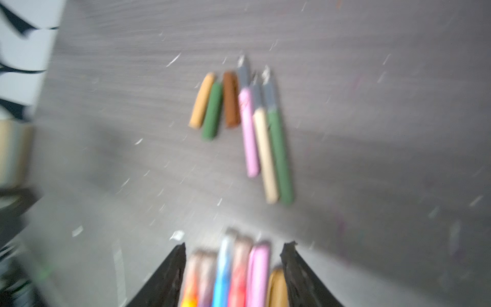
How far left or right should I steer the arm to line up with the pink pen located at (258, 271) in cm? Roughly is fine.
2 centimetres right
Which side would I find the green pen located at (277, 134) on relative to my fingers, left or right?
right
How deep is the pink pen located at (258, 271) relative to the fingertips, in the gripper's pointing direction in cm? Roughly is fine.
roughly 3 centimetres
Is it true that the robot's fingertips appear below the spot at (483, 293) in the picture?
no
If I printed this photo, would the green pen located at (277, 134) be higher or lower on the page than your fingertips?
higher
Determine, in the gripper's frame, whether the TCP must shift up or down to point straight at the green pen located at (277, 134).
up
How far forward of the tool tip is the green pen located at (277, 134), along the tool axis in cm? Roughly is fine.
roughly 9 centimetres
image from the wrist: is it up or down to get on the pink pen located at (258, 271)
down
